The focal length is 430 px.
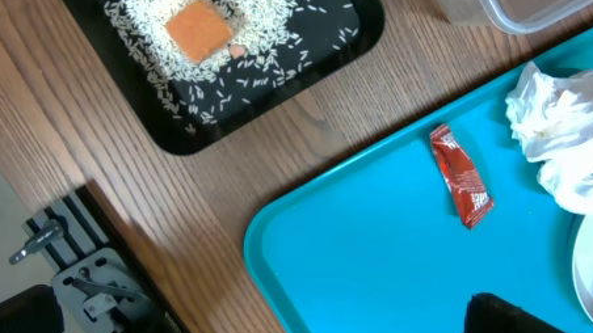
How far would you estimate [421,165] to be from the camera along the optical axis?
0.354m

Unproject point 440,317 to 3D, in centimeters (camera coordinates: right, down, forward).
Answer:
(12.6, 13.3, 38.8)

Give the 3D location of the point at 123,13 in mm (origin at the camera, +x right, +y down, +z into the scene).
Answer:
(-134, -119, 318)

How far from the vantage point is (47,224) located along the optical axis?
0.340 meters

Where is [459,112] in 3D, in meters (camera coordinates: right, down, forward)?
(0.126, -0.042, 0.340)

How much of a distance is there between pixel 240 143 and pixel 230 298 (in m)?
0.143

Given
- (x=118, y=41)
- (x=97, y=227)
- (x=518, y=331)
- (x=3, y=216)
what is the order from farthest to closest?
1. (x=3, y=216)
2. (x=97, y=227)
3. (x=118, y=41)
4. (x=518, y=331)

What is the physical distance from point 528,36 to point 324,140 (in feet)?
0.565

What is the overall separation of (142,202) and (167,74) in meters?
0.113

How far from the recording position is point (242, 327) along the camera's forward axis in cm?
39.2

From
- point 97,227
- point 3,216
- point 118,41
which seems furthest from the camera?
point 3,216

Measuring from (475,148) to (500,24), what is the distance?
0.439 ft

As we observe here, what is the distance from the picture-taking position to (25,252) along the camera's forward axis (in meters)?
0.332

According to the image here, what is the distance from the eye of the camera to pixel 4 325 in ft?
0.235

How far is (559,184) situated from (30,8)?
0.423 meters

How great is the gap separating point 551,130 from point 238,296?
0.921 feet

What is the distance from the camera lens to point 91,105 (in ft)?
1.115

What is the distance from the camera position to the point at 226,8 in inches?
12.56

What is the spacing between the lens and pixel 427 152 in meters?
0.352

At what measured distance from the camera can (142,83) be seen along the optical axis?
331 millimetres

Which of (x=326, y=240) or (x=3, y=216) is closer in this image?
(x=326, y=240)

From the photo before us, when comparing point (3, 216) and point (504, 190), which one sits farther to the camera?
point (3, 216)
